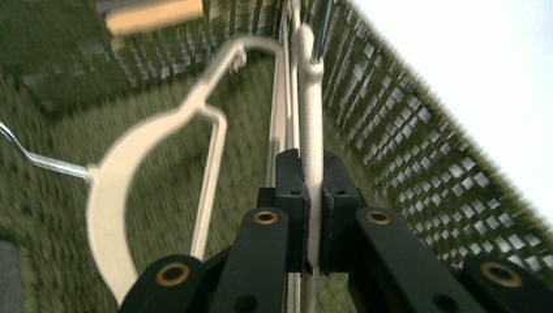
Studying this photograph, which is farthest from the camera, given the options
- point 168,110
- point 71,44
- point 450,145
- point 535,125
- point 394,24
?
point 394,24

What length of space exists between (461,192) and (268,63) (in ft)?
0.765

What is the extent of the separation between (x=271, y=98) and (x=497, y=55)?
1.100 feet

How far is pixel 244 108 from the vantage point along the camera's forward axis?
295 millimetres

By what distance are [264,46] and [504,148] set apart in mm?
296

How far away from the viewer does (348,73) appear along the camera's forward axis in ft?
0.796

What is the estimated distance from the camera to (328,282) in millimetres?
234

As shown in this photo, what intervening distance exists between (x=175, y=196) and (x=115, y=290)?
0.111 meters

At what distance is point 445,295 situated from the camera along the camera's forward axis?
50 mm

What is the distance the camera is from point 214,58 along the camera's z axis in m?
0.299

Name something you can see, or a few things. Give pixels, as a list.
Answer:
- hanger (311, 106)

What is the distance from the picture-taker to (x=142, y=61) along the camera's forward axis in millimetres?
268

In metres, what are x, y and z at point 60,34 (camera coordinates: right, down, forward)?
(-0.165, -0.093, 0.215)

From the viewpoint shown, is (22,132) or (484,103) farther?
(484,103)

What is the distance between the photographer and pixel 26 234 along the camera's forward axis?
0.164 meters

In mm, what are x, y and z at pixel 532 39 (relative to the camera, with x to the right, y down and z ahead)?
(379, -173, 417)

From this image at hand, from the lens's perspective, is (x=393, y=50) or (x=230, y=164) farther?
(x=230, y=164)

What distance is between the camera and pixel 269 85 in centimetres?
31.2
